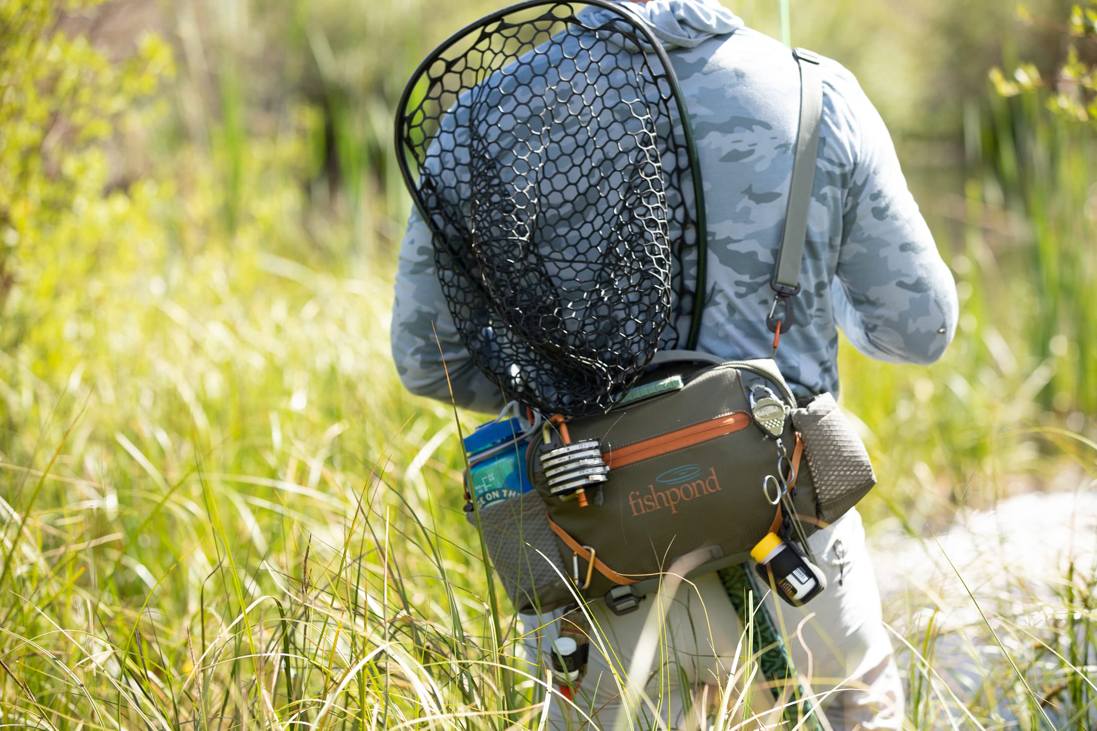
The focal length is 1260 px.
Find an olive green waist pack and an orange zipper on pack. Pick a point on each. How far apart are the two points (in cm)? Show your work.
Olive green waist pack: at (675, 486), depth ~ 125.8 cm
Orange zipper on pack: at (677, 440), depth ~ 126.0 cm
Offset in the image plane ~ 4.6 cm
Depth offset = 126.0 - 125.8 = 0.2 cm
Distance = sqrt(offset in the image plane**2 + depth offset**2) = sqrt(4.6**2 + 0.2**2) = 4.6 cm
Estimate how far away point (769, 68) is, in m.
1.281
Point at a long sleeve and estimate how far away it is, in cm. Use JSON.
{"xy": [889, 255], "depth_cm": 130.7}
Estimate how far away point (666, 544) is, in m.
1.270
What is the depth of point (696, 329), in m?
1.328
